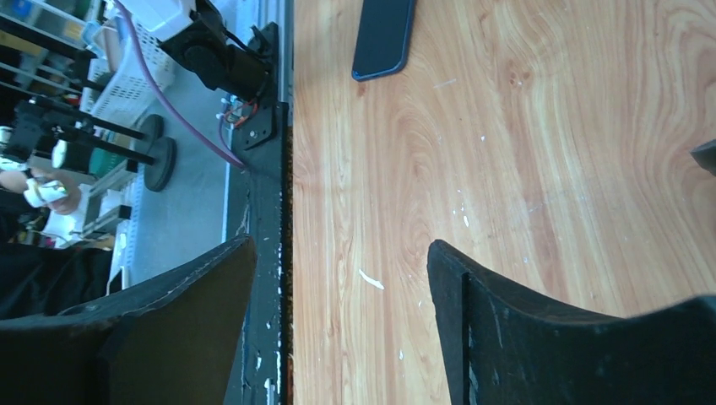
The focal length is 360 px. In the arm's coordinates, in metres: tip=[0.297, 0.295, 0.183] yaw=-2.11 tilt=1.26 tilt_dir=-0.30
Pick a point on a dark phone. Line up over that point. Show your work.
Dark phone: at (376, 48)
Going straight down, the gripper lands at: (480, 275)
Error right in the image ≈ -0.083 m
Error up in the image ≈ 0.249 m
Image right, in the arm's axes = (cos(yaw), sin(yaw)) = (cos(-2.11), sin(-2.11)) = (-0.513, -0.858)
Image up, in the arm's axes = (-sin(yaw), cos(yaw)) = (0.858, -0.513)
Move = error right × image right + error up × image up = -0.083 × (-0.513, -0.858) + 0.249 × (0.858, -0.513) = (0.256, -0.057) m
New position = tip + move = (0.297, 0.295) + (0.256, -0.057) = (0.553, 0.238) m
Distance to move = √(0.256² + (-0.057)²) = 0.262 m
Lined up to begin with (within 0.02 m)? 0.262 ≥ 0.02, so no
